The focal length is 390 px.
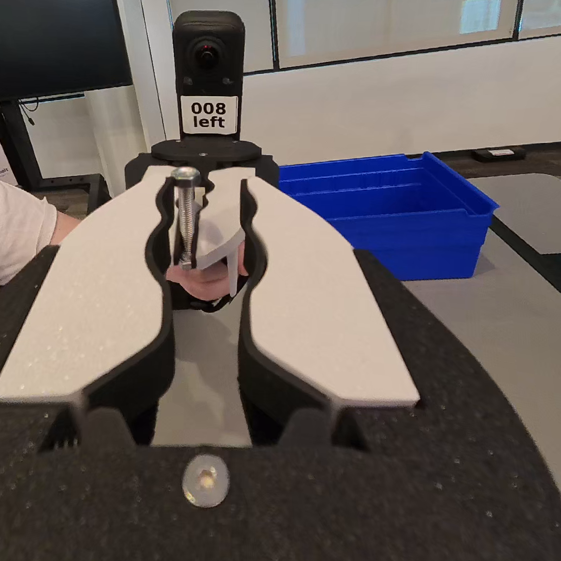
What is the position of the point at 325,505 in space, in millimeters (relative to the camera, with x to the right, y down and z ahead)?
(4, 26, 54)

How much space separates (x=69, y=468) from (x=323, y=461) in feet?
0.11

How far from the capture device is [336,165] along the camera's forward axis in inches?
25.34

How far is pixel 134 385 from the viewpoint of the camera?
6.9 centimetres

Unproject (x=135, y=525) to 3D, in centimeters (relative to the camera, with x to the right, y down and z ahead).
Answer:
(-1.7, 2.7, 4.8)

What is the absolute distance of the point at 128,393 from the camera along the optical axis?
2.72 inches

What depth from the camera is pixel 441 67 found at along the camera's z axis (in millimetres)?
2639

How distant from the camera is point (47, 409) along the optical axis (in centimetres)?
5.9

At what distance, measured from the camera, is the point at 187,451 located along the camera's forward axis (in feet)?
0.18

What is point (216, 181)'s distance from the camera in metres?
0.20

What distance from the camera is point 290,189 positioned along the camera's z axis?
2.156 ft

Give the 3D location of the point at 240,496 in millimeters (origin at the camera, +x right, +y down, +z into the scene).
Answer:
(-6, 25, 53)

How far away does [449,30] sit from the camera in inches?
101.29
